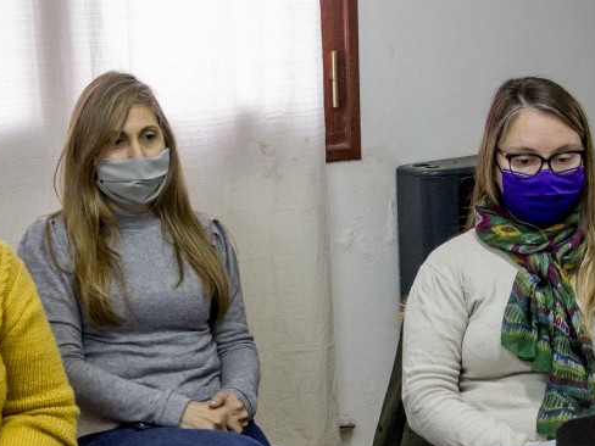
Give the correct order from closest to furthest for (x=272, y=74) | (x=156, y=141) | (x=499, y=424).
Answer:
(x=499, y=424)
(x=156, y=141)
(x=272, y=74)

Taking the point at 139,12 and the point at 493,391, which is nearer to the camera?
the point at 493,391

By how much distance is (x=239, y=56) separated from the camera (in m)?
2.84

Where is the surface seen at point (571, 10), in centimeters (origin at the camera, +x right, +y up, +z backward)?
(78, 60, -337)

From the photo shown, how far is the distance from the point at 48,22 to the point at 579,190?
1.22 metres

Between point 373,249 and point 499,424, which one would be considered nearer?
point 499,424

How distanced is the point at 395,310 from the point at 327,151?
499mm

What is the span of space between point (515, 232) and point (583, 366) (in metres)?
0.28

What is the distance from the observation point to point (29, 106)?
266 cm

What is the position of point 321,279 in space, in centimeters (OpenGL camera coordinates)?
(6, -14, -302)

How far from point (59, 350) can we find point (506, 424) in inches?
33.1

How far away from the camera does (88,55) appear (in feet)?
8.84

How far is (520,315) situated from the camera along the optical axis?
6.96 feet

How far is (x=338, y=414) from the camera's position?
124 inches

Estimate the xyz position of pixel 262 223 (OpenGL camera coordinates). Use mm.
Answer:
(-85, -2, -2937)

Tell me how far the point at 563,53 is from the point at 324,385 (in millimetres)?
1181

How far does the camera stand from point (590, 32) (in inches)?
135

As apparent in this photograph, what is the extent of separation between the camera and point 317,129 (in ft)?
9.68

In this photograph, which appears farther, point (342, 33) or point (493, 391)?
point (342, 33)

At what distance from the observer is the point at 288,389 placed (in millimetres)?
3019

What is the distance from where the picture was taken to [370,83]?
10.2 feet

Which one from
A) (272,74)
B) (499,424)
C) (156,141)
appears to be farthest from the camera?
(272,74)

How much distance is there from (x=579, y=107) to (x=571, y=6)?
1.21 m
